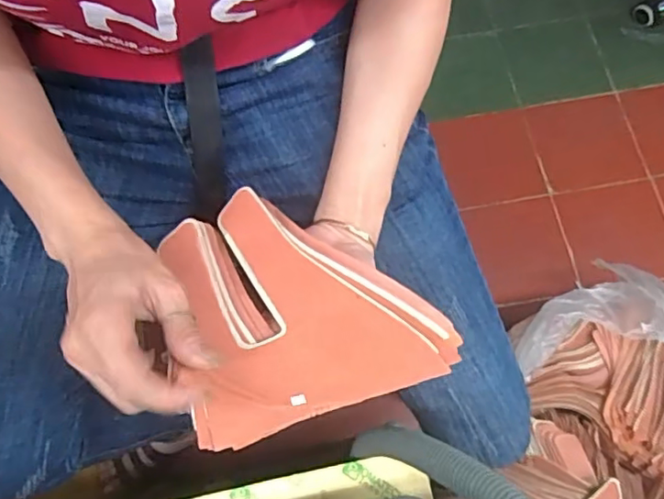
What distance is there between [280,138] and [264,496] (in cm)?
29.7

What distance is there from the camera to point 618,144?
3.744ft

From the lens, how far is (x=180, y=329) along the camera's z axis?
0.330 metres

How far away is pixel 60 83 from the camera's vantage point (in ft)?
1.470

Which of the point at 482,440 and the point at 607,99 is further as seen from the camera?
the point at 607,99

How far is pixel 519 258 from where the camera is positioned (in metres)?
1.120

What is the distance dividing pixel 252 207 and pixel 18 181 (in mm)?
151

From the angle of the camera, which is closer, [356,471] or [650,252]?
[356,471]

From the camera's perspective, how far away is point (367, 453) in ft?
1.562

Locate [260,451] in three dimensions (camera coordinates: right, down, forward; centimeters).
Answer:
(-11.0, 30.9, 89.2)

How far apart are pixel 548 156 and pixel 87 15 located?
38.98 inches

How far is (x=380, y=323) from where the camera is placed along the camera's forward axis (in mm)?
360

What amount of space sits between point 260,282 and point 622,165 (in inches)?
38.38

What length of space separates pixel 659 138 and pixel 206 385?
111.6cm

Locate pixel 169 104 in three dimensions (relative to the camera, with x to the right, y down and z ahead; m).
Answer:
(-0.121, -0.108, 0.432)

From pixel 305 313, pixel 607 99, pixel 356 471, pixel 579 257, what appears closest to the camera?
pixel 305 313

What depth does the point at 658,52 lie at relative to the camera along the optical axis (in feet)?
3.888

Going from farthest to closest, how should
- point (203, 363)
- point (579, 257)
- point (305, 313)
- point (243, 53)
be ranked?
point (579, 257)
point (243, 53)
point (305, 313)
point (203, 363)

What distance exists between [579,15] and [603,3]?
5.6 centimetres

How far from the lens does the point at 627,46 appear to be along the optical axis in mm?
1200

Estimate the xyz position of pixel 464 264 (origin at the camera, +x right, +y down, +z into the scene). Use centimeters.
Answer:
(11.8, 1.3, 51.7)

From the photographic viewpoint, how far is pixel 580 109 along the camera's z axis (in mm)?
1176

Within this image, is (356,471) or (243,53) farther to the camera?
(356,471)
